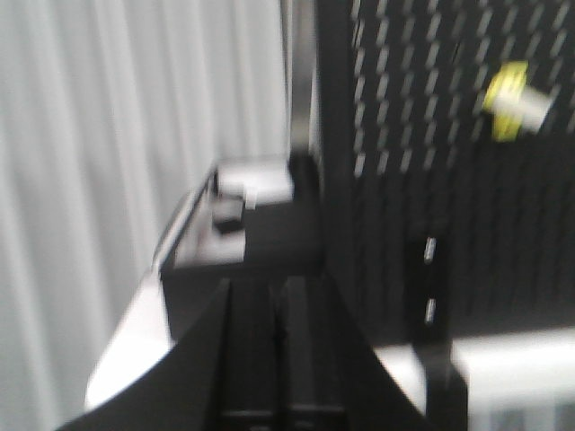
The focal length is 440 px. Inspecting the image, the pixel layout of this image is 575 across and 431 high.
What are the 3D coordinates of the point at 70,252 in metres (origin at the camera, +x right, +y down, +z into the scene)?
(-0.491, 0.136, 1.064)

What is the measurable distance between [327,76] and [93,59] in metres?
0.84

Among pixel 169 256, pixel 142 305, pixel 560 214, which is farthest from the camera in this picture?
pixel 142 305

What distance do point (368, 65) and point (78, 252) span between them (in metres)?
0.96

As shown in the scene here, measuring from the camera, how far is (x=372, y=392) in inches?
2.79

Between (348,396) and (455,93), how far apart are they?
0.866 feet

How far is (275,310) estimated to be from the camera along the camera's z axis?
9.9 centimetres

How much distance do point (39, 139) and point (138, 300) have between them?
2.342 ft

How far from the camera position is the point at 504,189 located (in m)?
0.31

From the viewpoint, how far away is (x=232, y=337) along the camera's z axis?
0.288ft

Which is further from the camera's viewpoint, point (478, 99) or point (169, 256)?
point (169, 256)

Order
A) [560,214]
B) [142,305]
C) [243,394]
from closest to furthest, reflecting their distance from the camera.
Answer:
[243,394]
[560,214]
[142,305]

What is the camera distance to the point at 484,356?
0.33m

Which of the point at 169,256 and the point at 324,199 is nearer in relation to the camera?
the point at 324,199

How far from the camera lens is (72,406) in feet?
3.80

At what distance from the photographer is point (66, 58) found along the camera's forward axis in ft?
3.12

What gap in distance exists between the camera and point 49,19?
93.1cm

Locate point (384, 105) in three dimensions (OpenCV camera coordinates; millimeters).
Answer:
(72, -60, 292)

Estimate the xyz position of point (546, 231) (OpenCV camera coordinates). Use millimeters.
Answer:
(193, 25, 317)

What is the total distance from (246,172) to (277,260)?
38.8cm

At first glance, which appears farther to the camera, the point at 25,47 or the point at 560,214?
the point at 25,47

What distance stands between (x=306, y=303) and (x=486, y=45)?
0.25 metres

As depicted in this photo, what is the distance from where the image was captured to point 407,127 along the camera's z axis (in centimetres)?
29.6
